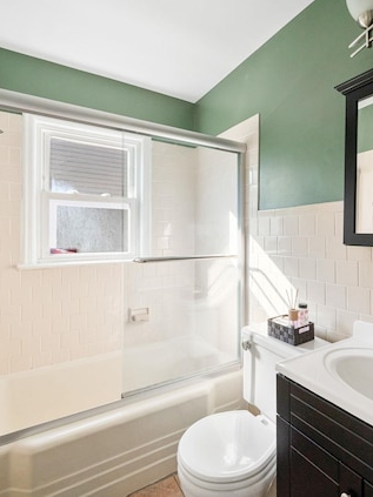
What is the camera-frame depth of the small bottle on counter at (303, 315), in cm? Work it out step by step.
Edges: (303, 302), (303, 325)
Real size parallel to the image plane ≈ 11.4 cm
Apparent size = 325 - 302 = 23 px
Focal length ≈ 290 px
Depth = focal length · real size / apparent size = 290 · 11.4 / 23 = 143.7 cm
